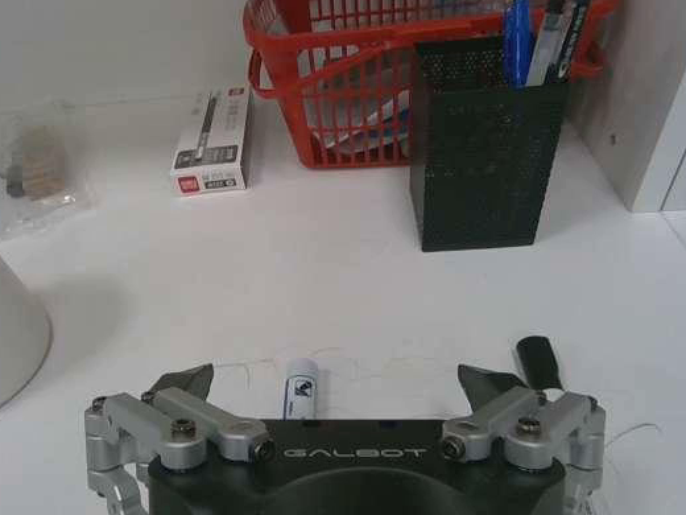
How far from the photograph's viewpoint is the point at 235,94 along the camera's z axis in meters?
0.48

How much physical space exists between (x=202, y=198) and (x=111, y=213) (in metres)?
0.07

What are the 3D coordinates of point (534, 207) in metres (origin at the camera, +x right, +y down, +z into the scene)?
(0.115, -0.030, 0.317)

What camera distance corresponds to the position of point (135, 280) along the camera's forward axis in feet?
1.12

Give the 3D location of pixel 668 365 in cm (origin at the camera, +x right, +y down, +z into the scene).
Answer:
(16.4, 5.4, 26.9)

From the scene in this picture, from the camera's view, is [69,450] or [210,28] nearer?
[69,450]

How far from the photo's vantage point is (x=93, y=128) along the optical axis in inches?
19.85

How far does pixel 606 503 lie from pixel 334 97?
11.06 inches

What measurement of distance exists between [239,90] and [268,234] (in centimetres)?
19.4

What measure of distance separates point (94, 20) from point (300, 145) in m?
0.27

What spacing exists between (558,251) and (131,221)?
305mm

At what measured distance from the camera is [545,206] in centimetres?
36.5

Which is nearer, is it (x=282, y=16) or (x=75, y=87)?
(x=282, y=16)

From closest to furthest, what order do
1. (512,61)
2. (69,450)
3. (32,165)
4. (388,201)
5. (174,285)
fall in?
(69,450) < (512,61) < (174,285) < (388,201) < (32,165)

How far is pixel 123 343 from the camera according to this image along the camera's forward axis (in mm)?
301

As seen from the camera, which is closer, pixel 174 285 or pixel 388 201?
pixel 174 285

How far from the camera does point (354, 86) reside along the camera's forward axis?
353 mm

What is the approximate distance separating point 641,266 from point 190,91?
1.458 ft

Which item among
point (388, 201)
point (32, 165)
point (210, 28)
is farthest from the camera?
point (210, 28)

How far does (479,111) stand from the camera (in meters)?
0.27

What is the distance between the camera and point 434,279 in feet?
1.06

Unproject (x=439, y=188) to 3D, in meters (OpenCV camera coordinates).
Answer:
(0.056, -0.041, 0.306)

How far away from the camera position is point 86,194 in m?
0.41
